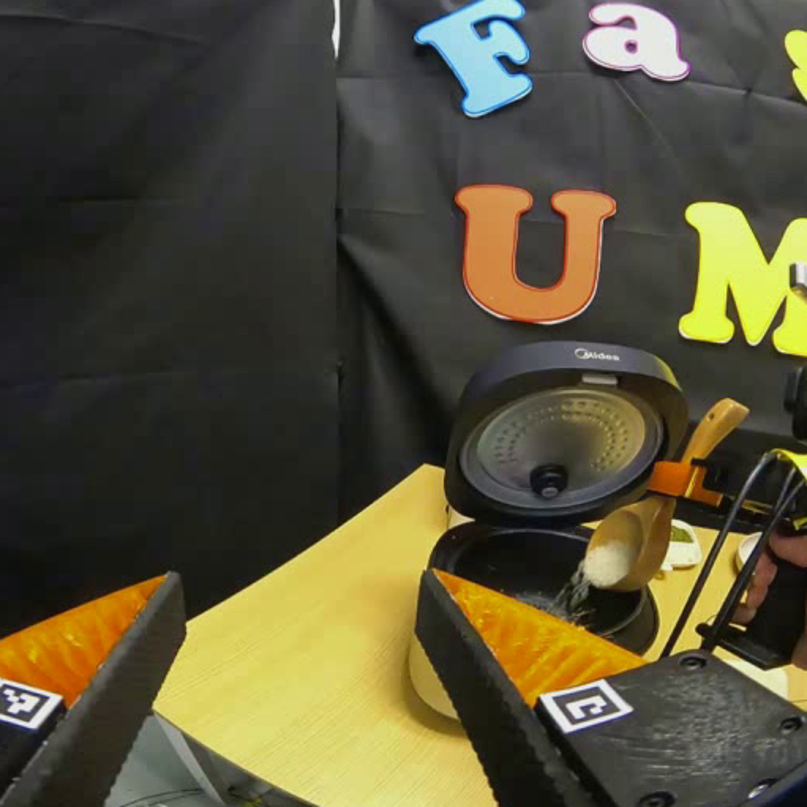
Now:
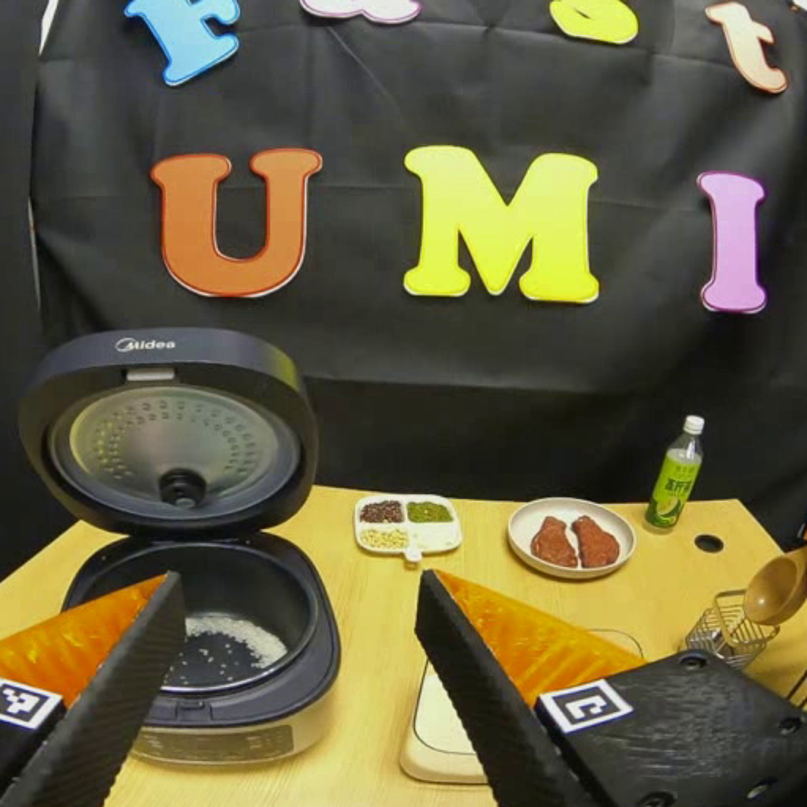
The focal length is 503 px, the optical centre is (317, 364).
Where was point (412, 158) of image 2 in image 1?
[692, 212]
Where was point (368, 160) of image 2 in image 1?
[652, 209]
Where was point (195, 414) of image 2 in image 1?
[599, 417]
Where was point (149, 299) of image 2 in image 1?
[446, 314]
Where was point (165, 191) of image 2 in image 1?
[469, 217]
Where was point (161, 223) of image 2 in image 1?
[464, 246]
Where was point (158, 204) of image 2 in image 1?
[462, 228]
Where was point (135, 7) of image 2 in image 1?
[424, 34]
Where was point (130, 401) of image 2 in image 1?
[557, 400]
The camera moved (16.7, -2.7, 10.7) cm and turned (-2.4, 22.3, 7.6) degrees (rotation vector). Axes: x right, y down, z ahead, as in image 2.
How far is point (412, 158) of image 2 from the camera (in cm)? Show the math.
Match in image 1: (692, 212)
Lens distortion: too large to triangulate
Estimated depth ≈ 77.4 cm
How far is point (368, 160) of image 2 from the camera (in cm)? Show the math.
Match in image 1: (652, 209)
Lens distortion: too large to triangulate
Estimated depth ≈ 79.5 cm
